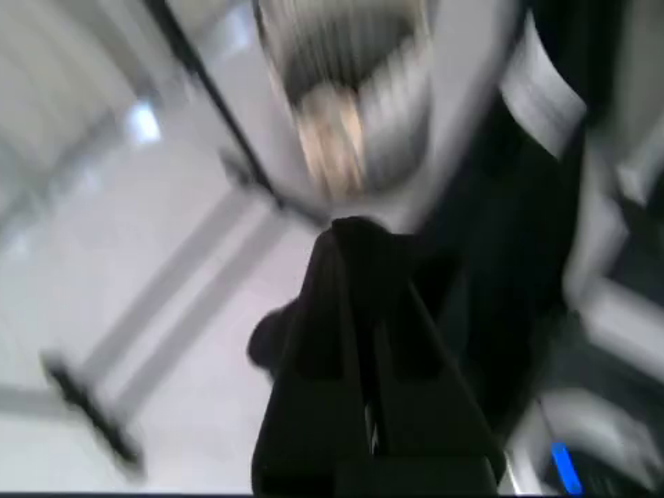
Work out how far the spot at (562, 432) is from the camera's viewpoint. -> It's about 0.5 meters away.
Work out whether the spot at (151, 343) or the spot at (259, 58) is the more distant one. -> The spot at (259, 58) is the more distant one.
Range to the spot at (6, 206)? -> Looks like 1.3 meters.
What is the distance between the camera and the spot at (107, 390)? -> I'd estimate 1.1 meters.
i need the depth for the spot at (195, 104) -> It's roughly 1.4 meters from the lens.
